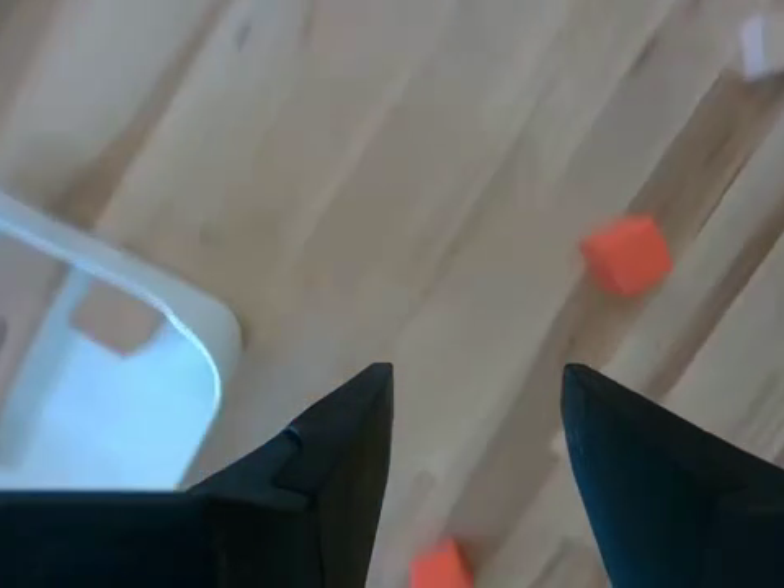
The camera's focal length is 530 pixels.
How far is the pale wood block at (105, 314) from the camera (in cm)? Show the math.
Physical size ≈ 3.4 cm
Edges: (82, 301), (149, 338)
Size in pixels = √((149 − 82)² + (338 − 301)²) = 77 px
Depth = focal length × physical size ÷ size in pixels = 530 × 3.4 ÷ 77 = 23.4 cm
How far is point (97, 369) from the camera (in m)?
0.265
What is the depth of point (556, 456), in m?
0.307
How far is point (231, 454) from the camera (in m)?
0.283
